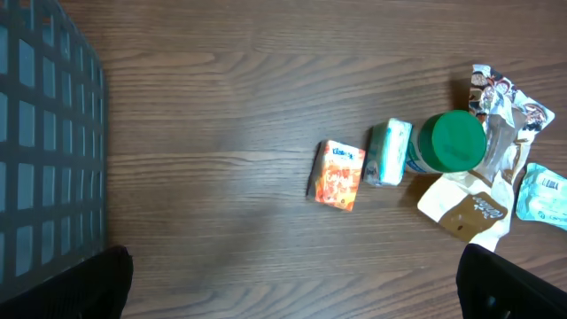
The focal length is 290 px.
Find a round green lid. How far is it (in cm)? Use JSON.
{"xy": [452, 134], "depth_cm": 30.0}
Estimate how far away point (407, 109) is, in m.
0.387
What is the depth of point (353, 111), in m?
0.375
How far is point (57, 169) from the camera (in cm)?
19.5
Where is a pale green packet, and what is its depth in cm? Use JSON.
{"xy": [542, 198], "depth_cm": 37.7}
